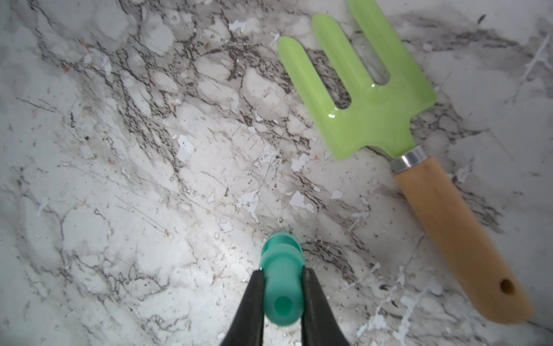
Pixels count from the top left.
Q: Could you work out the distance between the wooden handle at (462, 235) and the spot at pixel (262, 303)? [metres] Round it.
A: 0.10 metres.
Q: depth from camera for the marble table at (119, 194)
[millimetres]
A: 142 millimetres.
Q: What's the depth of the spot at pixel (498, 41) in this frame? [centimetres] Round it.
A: 12 centimetres.
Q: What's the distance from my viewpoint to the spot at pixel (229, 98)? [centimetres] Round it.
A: 14 centimetres.
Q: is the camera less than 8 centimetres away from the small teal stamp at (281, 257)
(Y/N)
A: N.
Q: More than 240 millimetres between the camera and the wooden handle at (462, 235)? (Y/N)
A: N.
